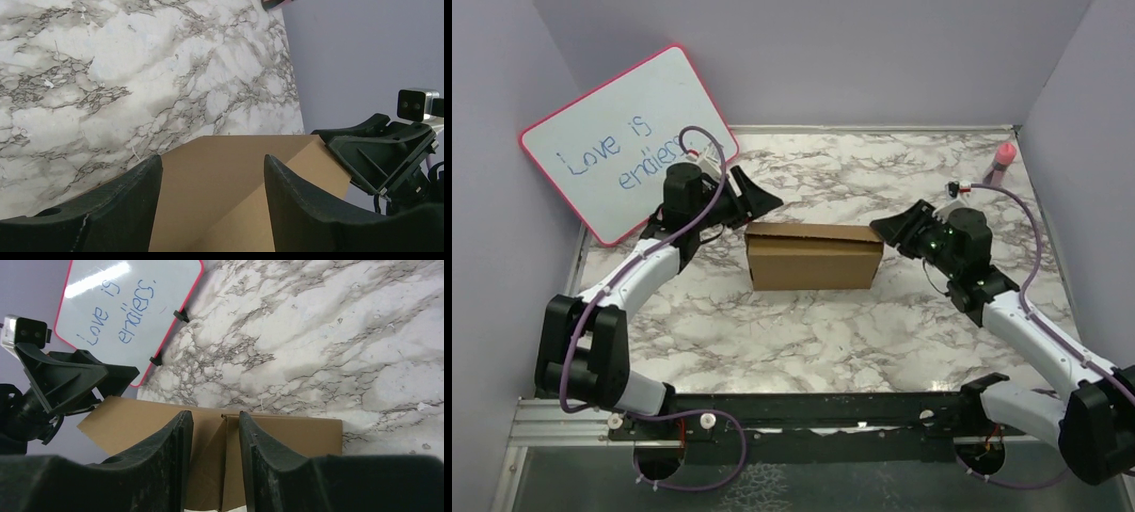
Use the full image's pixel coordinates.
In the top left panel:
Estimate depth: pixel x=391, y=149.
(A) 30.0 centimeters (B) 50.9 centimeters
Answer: A
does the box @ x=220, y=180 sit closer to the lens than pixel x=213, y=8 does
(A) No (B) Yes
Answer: B
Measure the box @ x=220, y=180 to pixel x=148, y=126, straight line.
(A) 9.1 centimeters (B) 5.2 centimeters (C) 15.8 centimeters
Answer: C
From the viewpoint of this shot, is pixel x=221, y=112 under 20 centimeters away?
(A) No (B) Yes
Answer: A
